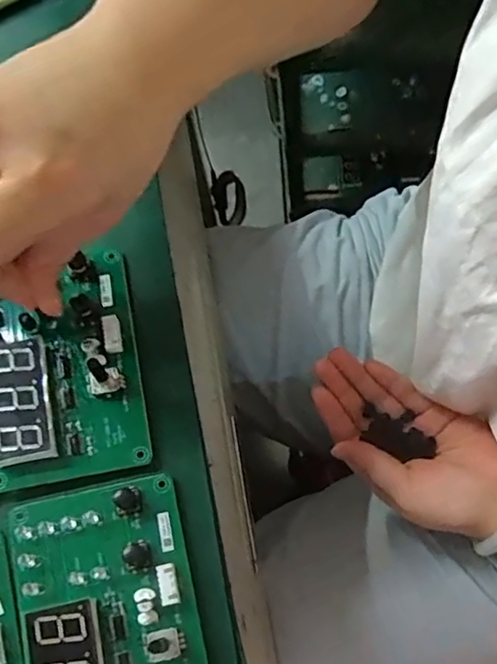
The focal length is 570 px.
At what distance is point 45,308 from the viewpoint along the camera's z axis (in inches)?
11.47

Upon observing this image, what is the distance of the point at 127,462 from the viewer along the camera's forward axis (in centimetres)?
27.2

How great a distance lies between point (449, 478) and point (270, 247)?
0.849 ft

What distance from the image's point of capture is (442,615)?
0.34 meters

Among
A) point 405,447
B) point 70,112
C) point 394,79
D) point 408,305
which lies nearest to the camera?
point 70,112

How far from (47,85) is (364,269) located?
0.912 ft

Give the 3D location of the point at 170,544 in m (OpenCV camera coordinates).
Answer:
(-0.036, 0.099, 0.252)

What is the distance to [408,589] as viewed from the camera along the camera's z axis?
0.34 m

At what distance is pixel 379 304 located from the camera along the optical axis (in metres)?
0.44

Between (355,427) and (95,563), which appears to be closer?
(95,563)

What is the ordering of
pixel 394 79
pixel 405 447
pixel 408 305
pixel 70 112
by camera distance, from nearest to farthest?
pixel 70 112, pixel 405 447, pixel 408 305, pixel 394 79

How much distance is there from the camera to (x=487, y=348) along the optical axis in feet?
0.89

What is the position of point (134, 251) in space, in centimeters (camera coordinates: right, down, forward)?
(-5.9, -3.8, 33.2)

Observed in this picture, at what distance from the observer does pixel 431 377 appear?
32.8cm

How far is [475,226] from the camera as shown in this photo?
0.26 m

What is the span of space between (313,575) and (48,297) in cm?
25.3

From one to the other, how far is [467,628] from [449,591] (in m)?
0.03

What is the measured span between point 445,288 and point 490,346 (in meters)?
0.04

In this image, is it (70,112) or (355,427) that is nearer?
(70,112)

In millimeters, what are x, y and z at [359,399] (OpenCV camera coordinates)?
(75, 47, 370)

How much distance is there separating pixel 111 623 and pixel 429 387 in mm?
220

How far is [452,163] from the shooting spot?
26.9 cm
